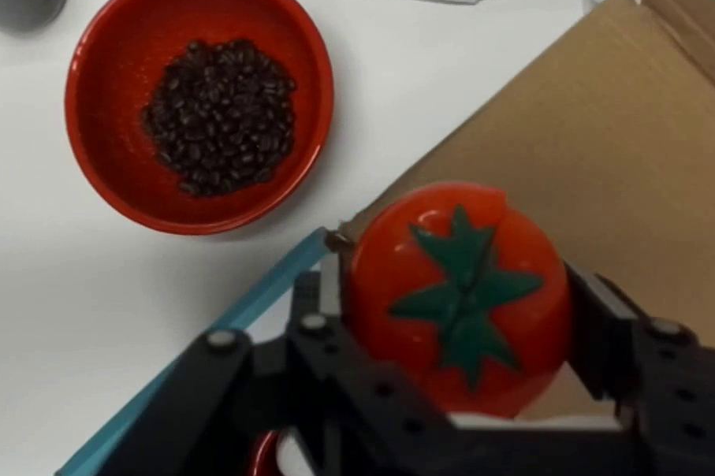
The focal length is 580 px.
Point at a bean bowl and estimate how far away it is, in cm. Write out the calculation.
Location: (121, 111)
Edges: (64, 99), (333, 99)
Span in the image = 333 - 64 = 269 px
Physical span ~ 16.3 cm
Depth = focal length * physical span / span in the image = 580 * 16.3 / 269 = 35.1 cm
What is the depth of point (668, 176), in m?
0.22
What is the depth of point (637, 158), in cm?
21.8
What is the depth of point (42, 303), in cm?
40.0
